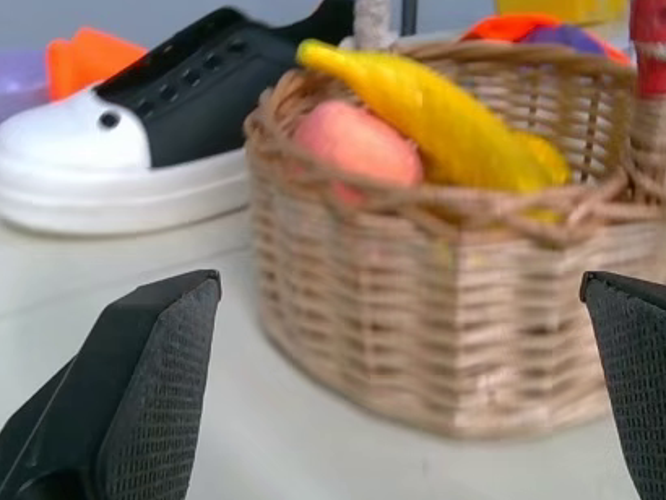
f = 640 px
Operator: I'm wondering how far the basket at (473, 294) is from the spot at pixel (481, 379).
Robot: 3.5 cm
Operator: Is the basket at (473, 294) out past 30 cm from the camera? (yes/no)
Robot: No
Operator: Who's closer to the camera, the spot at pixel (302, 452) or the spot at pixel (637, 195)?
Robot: The spot at pixel (637, 195)
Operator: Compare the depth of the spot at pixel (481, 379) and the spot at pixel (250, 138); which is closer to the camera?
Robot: The spot at pixel (481, 379)
